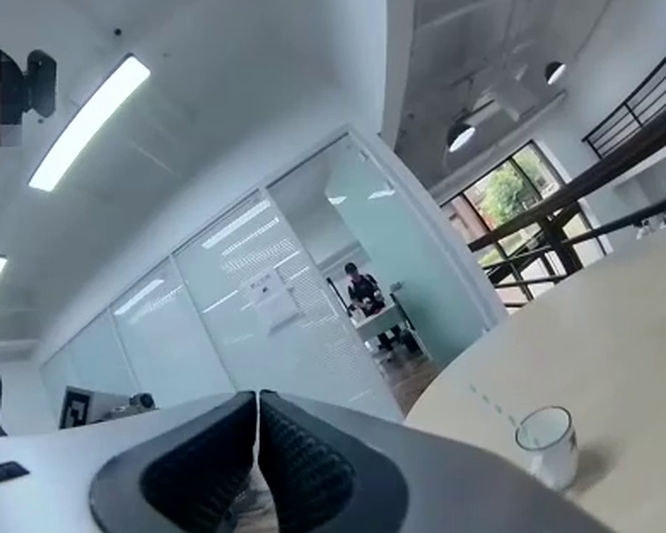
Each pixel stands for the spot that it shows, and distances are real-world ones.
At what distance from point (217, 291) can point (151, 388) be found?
1212 millimetres

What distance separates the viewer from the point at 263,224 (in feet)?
6.659

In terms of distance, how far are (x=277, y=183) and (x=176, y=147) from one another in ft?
3.978

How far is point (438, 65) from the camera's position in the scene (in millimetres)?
3467

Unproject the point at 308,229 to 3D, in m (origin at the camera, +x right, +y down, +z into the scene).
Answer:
(-0.324, -0.497, 3.486)

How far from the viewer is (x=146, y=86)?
1.542 m

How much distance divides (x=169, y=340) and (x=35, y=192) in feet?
6.904

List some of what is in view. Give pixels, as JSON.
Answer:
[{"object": "cup", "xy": [547, 445]}, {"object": "straw", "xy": [490, 404]}]

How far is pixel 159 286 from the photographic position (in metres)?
2.021

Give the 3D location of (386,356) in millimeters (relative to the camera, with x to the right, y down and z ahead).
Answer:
(824, 1315, 3839)

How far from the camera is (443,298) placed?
2.160 m

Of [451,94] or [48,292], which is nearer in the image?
[48,292]

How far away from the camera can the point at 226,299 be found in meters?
1.978

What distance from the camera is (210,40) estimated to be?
1570mm

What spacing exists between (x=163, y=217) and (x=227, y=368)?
1.549 m

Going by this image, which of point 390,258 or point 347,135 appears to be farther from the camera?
point 390,258

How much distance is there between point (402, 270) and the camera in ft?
8.211
